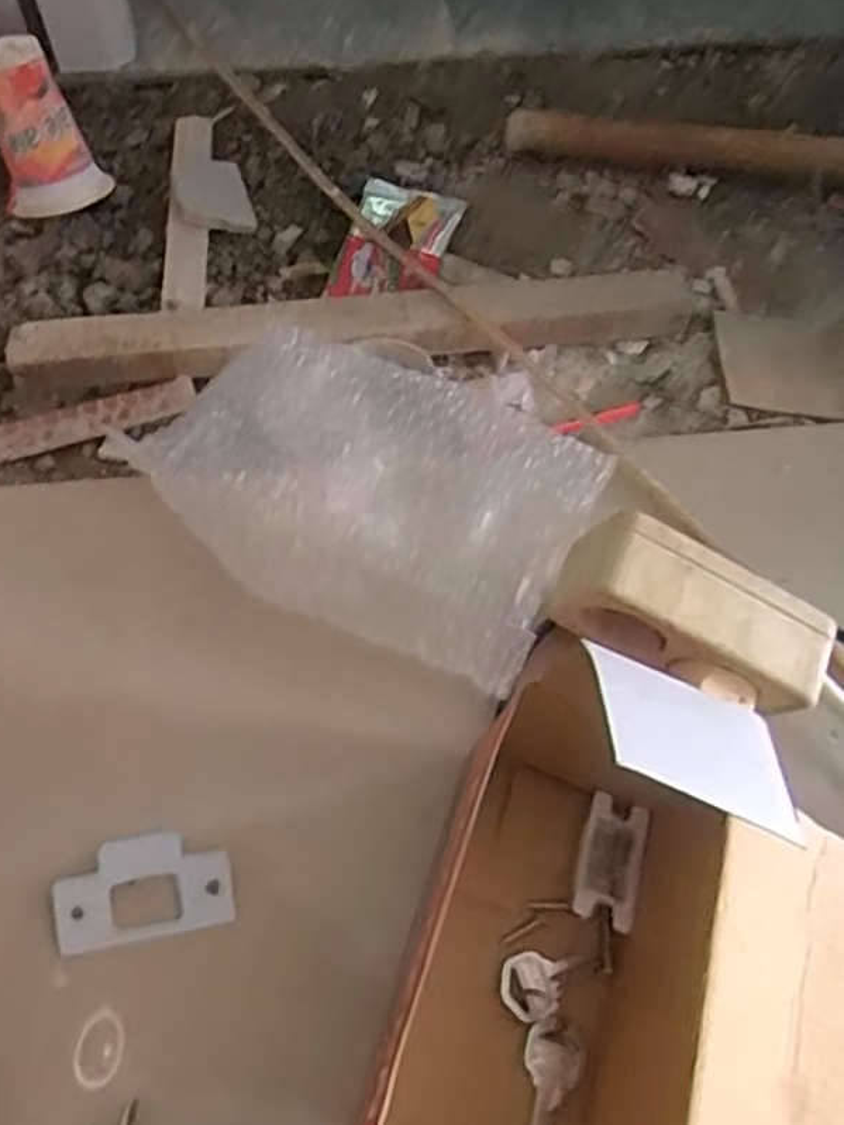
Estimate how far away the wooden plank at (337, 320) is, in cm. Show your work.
Edge pixels: (7, 359), (692, 299)
Actual span ≈ 40.3 cm
Span in pixels = √((692 - 7)² + (359 - 299)²) = 688 px
Focal length ≈ 910 px
Depth = focal length × actual span / span in pixels = 910 × 40.3 / 688 = 53.3 cm
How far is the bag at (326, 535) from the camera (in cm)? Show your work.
Edge pixels: (110, 435), (535, 632)
Actual span ≈ 21.5 cm
Span in pixels = √((535 - 110)² + (632 - 435)²) = 468 px
Depth = focal length × actual span / span in pixels = 910 × 21.5 / 468 = 41.8 cm
